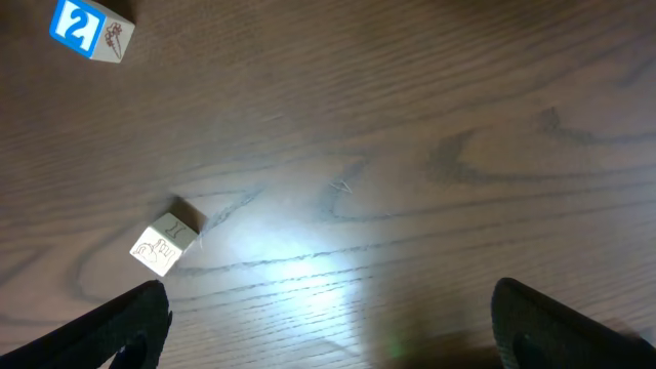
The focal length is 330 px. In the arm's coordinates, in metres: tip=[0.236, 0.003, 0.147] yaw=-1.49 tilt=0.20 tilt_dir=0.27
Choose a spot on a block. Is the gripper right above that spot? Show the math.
Block: at (89, 29)
Going straight down, the gripper lands at: (334, 181)
Error right in the picture ≈ -0.152 m
Error up in the picture ≈ 0.103 m
Picture right, in the arm's axes = (cos(yaw), sin(yaw)) = (cos(-1.49), sin(-1.49)) = (0.081, -0.997)
Picture up, in the arm's axes = (-sin(yaw), cos(yaw)) = (0.997, 0.081)
Move = error right * picture right + error up * picture up = -0.152 * (0.081, -0.997) + 0.103 * (0.997, 0.081) = (0.090, 0.160) m
Target = tip + move = (0.236, 0.003) + (0.090, 0.160) = (0.326, 0.163) m
Length of the move = sqrt(0.090^2 + 0.160^2) = 0.184 m
Lined up (within 0.02 m)? 0.184 >= 0.02, so no
